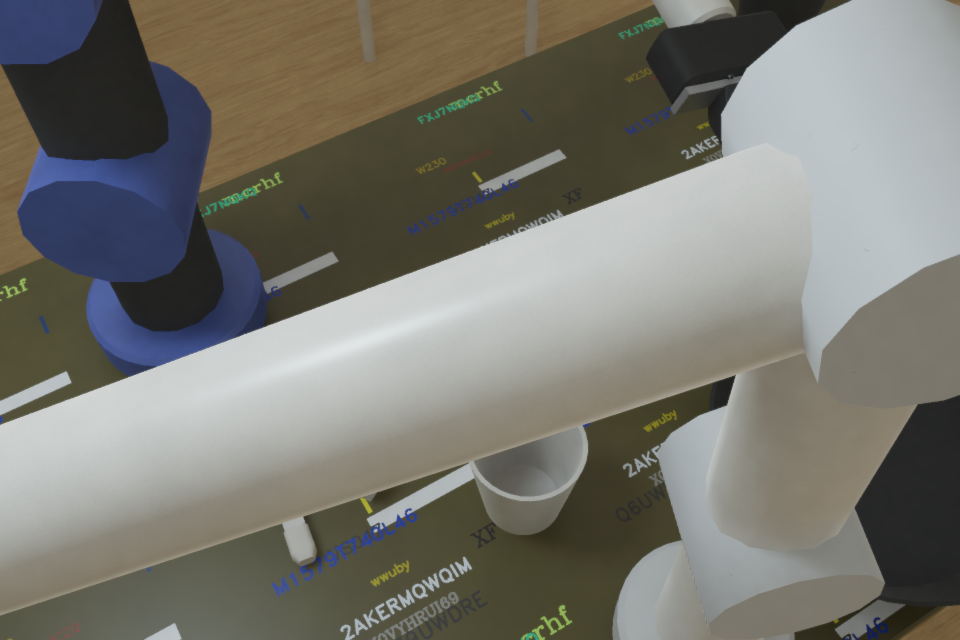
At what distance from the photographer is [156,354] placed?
72.8 cm

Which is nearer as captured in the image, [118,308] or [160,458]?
[160,458]

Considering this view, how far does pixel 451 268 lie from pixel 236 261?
50.5 cm

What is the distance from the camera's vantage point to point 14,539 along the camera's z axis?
0.32 metres

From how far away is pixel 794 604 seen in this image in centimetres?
45.8

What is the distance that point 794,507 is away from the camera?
402 mm

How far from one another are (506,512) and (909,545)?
276 mm

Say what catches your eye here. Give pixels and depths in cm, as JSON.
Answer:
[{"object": "plug", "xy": [300, 541], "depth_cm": 66.7}]

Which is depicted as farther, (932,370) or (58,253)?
(58,253)

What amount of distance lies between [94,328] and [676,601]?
461 mm

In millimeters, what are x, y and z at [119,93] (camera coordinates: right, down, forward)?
(-204, -128, 566)

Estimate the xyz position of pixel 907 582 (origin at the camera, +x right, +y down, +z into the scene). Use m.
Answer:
(0.282, 0.173, 0.661)

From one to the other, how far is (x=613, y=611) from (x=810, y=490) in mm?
299

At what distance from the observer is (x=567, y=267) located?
286 millimetres

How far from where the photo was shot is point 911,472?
707 mm

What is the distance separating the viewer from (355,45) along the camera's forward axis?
2.39m

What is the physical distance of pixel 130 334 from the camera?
0.74m

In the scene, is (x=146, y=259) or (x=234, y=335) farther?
(x=234, y=335)
